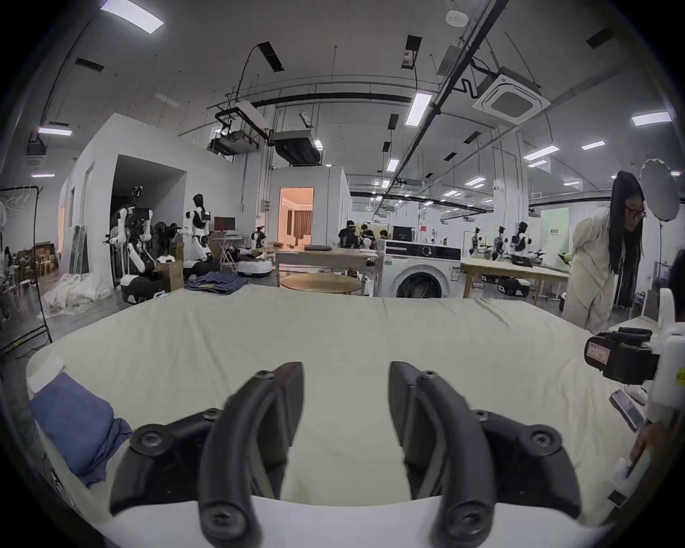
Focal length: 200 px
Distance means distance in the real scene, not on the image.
Say how far point (405,290) is from point (299,216). Reply in plain English. Answer: Roughly 6.15m in a straight line.
Is distance camera to point (212,177) smaller than 10m? Answer: yes
quick q: point (299,216) farther from cam than point (509,254)? Answer: yes
Find the depth of point (410,169). Reply in plain English. Answer: Around 8.04m.
Point (488,309) or point (372,214), farther from camera? Reply in plain English. Answer: point (372,214)
